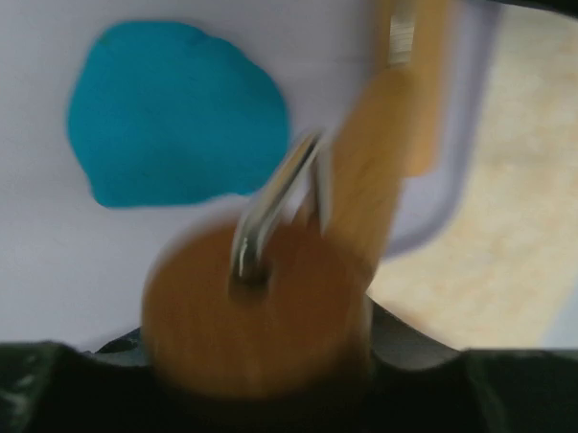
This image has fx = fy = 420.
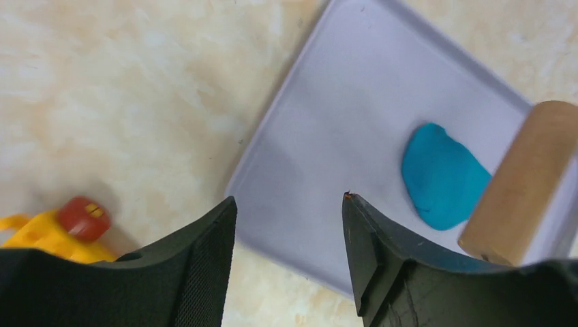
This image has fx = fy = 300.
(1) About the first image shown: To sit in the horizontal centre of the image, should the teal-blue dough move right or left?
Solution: Right
